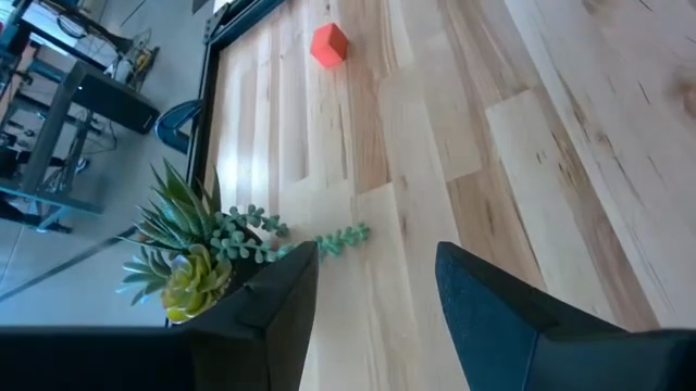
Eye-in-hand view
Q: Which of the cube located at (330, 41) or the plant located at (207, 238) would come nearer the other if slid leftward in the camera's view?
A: the cube
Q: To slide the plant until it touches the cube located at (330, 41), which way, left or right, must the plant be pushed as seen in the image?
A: right
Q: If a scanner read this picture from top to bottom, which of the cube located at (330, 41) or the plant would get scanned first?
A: the cube
